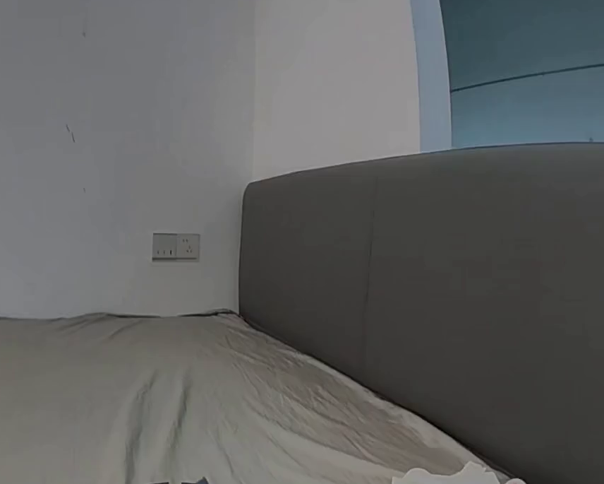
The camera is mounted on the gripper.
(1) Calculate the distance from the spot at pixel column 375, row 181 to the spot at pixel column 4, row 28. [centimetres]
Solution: Roughly 134.3 centimetres.
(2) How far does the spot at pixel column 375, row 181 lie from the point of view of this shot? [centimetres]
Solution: I'd say 86.3 centimetres.
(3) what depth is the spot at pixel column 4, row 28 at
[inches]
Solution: Somewhere near 41.1 inches.
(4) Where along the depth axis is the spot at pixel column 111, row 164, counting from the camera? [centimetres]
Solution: Around 127.9 centimetres.
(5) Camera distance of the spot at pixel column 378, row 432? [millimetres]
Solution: About 655 millimetres.
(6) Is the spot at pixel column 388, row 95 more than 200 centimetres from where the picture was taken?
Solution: No.
